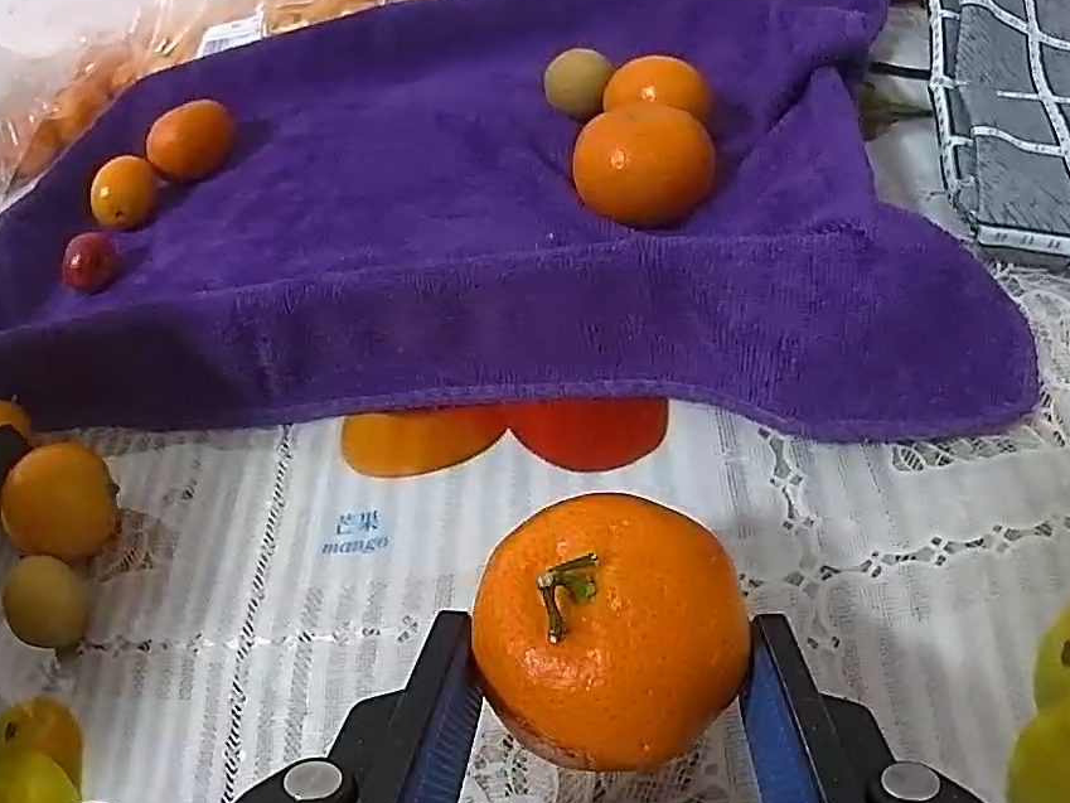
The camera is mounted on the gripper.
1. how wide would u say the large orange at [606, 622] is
3.8 centimeters.
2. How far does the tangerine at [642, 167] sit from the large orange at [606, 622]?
14.3 centimeters.
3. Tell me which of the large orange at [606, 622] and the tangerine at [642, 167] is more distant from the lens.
The tangerine.
